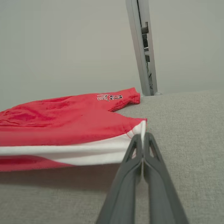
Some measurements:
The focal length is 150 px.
Q: Depth estimate for point (79, 198), please.
A: 45.6 cm B: 27.4 cm C: 9.9 cm D: 16.5 cm
A: D
Q: Let me know the depth of the grey metal post @ (143, 46).
A: 121.2 cm B: 58.5 cm
A: B
Q: Find which of point (170, 63) and point (67, 80) lies farther from the camera.
A: point (170, 63) B: point (67, 80)
A: B
Q: Does point (210, 53) fall at a range of less than 26 cm from the camera?
A: Yes B: No
A: B
Q: Does point (203, 109) sit beyond the 30 cm mark from the camera?
A: No B: Yes
A: A
Q: How far into the scene is point (212, 201), counting from the camera?
A: 12.1 cm B: 25.7 cm
A: A
